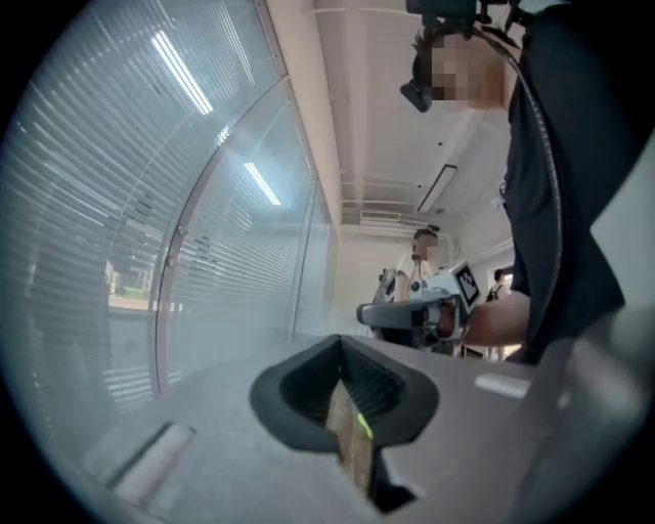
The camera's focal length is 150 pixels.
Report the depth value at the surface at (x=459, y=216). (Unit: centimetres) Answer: Roughly 312.3 centimetres from the viewpoint.
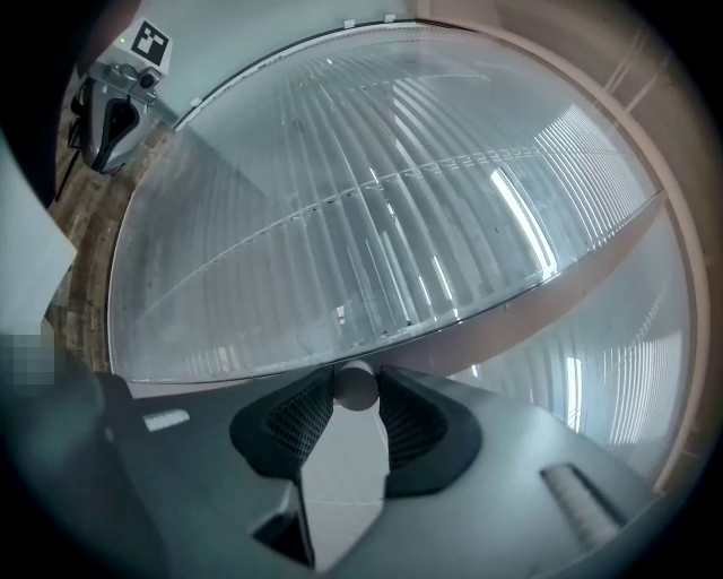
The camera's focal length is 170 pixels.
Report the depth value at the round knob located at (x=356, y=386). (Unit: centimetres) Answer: Roughly 9.7 centimetres from the viewpoint.
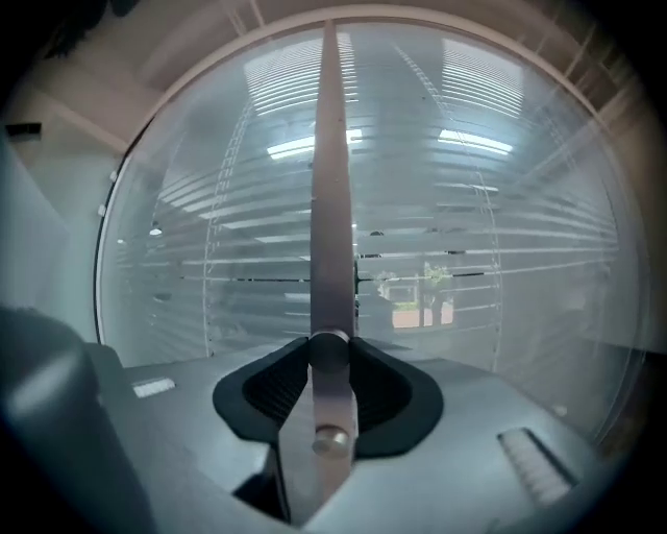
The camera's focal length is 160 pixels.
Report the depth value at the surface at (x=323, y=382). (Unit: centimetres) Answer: Roughly 10.1 centimetres from the viewpoint.
